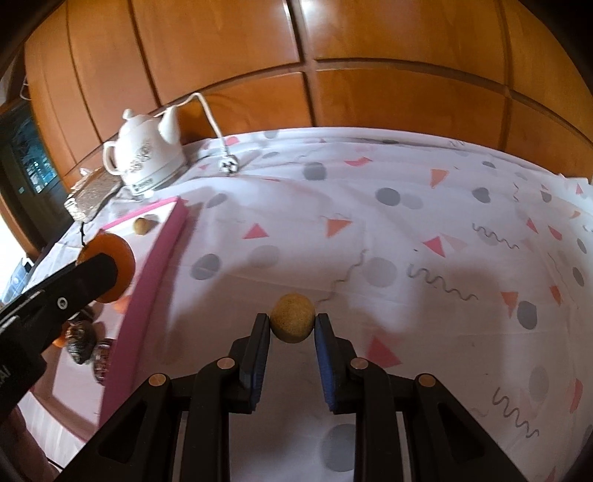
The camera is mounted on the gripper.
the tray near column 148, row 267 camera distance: 0.186m
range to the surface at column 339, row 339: 0.097m
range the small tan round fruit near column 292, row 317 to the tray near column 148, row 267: 0.154m
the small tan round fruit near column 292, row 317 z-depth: 0.115m
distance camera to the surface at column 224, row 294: 0.183m
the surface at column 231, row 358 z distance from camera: 0.081m
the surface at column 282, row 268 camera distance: 0.197m
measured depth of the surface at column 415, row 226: 0.207m
